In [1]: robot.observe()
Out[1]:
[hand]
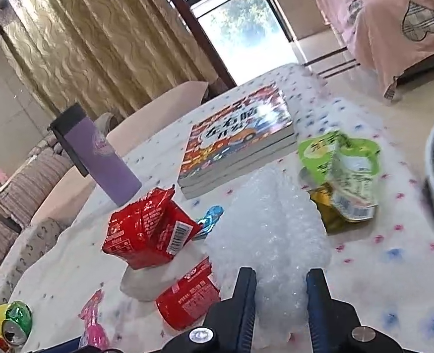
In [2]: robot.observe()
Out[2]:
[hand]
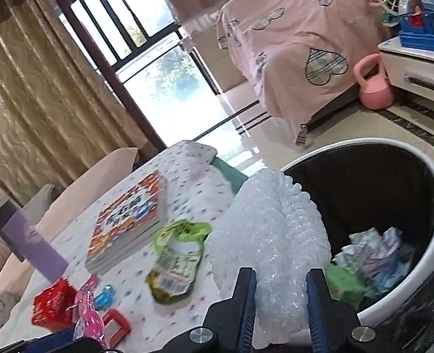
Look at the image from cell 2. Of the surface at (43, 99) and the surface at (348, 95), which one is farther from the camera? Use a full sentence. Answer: As for the surface at (348, 95) and the surface at (43, 99), the farther away is the surface at (43, 99).
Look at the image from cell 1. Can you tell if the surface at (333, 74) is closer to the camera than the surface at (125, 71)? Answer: Yes
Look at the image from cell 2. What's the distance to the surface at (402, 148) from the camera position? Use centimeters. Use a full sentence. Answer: In camera coordinates, the surface at (402, 148) has a depth of 22.2 centimeters.
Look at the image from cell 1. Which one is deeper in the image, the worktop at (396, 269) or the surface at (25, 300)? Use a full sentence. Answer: Comparing how far the surface at (25, 300) and the worktop at (396, 269) are from the camera, the farther is the surface at (25, 300).
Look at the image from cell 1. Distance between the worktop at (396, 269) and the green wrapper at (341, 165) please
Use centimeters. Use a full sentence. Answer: The distance from the worktop at (396, 269) to the green wrapper at (341, 165) is 10.2 centimeters.
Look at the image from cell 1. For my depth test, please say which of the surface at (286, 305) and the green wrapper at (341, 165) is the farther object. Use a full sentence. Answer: Of the surface at (286, 305) and the green wrapper at (341, 165), the one sitting further away is the green wrapper at (341, 165).
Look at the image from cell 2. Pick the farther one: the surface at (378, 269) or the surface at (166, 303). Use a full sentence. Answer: Given the surface at (378, 269) and the surface at (166, 303), the farther one from the lens is the surface at (166, 303).
